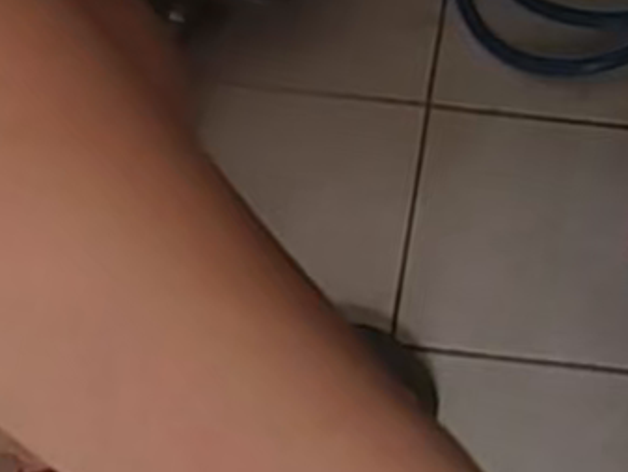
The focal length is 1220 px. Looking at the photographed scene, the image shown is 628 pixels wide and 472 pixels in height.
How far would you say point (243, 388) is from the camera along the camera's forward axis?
24.2cm

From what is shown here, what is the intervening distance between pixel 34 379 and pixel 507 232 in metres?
0.64

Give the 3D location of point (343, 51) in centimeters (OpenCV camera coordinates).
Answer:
(2.3, -13.8, 91.5)

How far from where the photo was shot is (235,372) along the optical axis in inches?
9.57

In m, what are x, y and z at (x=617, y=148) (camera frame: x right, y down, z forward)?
(0.222, -0.064, 0.870)

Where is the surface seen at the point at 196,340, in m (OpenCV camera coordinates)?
(-0.022, 0.020, 0.243)

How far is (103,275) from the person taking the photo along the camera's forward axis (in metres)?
0.24

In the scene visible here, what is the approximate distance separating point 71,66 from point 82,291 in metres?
0.05

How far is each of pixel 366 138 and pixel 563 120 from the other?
0.482 feet

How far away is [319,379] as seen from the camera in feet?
0.81

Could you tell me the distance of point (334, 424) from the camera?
24.3 cm

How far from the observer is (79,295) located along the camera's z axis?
0.797 ft

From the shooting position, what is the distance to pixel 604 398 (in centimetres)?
79.9

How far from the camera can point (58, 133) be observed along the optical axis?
25.1cm

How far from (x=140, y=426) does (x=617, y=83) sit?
698 millimetres

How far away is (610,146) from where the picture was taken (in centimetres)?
87.3
